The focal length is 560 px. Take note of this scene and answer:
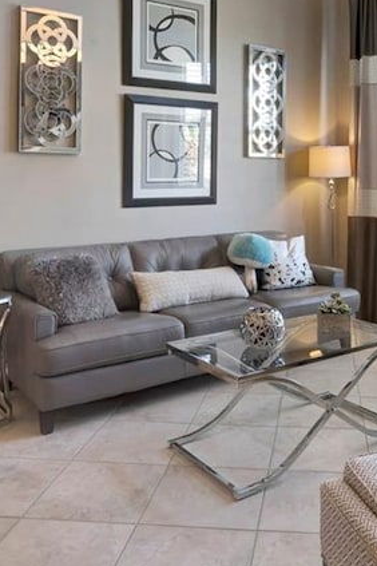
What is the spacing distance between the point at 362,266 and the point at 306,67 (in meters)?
1.80

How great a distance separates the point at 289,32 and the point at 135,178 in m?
1.91

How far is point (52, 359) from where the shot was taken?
289 cm

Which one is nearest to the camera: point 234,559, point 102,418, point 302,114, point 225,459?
point 234,559

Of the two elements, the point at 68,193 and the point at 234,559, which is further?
the point at 68,193

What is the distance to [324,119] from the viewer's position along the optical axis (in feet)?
15.6

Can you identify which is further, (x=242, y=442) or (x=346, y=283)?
(x=346, y=283)

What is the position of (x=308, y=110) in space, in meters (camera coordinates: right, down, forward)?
(1.05, -1.52, 4.68)

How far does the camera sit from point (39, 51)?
11.2 feet

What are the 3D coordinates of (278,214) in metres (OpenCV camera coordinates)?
(0.77, -0.59, 4.68)

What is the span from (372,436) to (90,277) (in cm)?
169

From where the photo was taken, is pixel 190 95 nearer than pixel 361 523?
No

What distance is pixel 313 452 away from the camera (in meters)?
2.68

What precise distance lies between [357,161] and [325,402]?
2641mm

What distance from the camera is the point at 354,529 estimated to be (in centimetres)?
140

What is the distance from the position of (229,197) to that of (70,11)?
1762 millimetres

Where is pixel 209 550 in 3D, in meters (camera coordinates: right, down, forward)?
(0.09, 0.85, 2.08)

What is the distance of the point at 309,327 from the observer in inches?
114

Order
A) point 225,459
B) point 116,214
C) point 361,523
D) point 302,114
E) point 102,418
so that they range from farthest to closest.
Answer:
point 302,114 → point 116,214 → point 102,418 → point 225,459 → point 361,523

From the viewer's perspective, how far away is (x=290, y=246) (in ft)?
13.5

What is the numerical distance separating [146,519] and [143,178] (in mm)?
2289

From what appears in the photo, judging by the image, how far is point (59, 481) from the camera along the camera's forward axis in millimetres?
2592

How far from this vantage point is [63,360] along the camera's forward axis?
2.91 m
